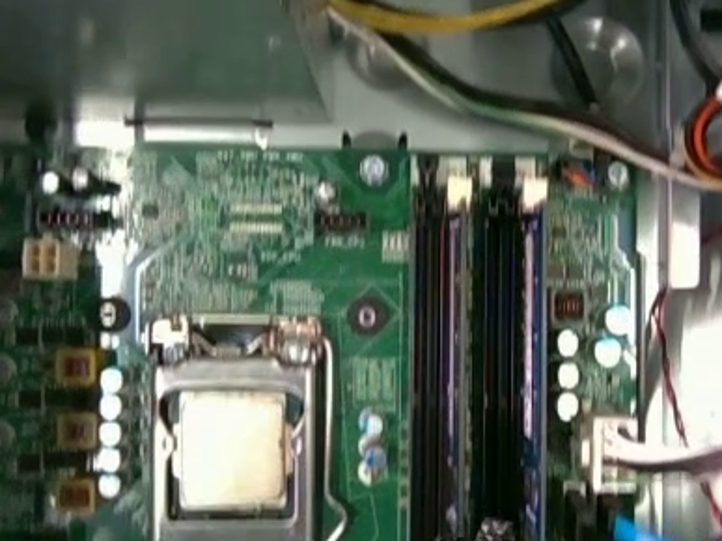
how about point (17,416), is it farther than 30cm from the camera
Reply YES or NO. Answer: NO
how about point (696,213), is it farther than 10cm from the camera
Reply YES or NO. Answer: YES
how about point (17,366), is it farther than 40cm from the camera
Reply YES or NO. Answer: NO
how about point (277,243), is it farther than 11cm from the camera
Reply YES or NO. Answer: YES
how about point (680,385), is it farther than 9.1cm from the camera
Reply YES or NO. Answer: YES
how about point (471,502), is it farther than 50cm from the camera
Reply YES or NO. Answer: NO
